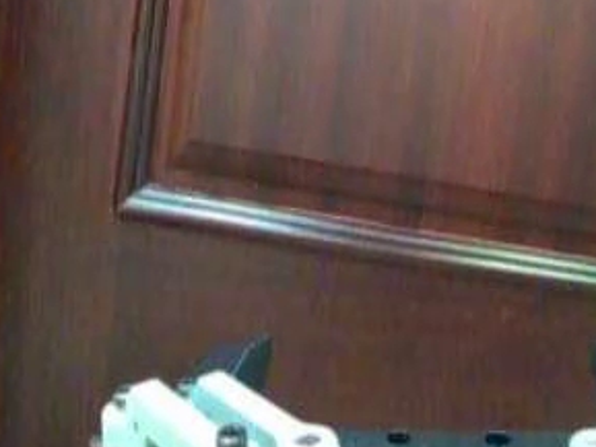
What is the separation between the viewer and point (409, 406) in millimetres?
457

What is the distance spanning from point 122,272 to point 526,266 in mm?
273

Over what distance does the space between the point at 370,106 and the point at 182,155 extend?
13.1 cm

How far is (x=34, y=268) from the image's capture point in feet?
1.604

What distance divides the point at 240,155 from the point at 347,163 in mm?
73

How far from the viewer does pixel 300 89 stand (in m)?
0.463

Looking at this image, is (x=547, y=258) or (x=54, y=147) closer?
(x=547, y=258)

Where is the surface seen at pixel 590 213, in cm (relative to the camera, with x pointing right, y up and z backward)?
(19.9, 0.4, -43.8)

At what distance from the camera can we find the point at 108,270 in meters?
0.483

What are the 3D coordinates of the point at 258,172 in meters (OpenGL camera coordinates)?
(-0.026, 0.027, -0.469)

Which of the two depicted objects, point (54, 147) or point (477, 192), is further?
point (54, 147)

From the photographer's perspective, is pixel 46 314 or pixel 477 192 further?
pixel 46 314

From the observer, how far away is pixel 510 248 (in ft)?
1.463

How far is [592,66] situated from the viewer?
435 millimetres

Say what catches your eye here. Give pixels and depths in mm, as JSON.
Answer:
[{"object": "door", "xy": [432, 361], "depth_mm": 454}]

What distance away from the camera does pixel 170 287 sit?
0.477 m

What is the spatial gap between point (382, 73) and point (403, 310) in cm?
12.2

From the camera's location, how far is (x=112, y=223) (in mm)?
482
